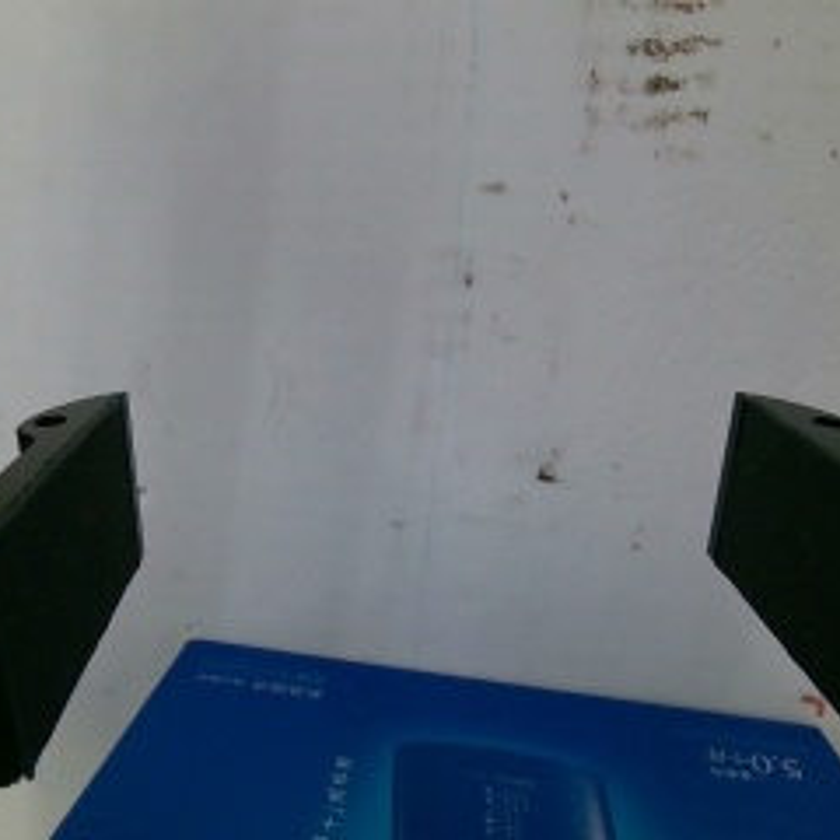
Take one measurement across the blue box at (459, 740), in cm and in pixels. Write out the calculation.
True size ≈ 25.1 cm
Opposite edges: (124, 740), (824, 740)
Size in pixels = 824 - 124 = 700 px
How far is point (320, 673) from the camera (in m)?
0.291
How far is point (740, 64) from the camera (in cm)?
23.8
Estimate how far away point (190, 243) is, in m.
0.271
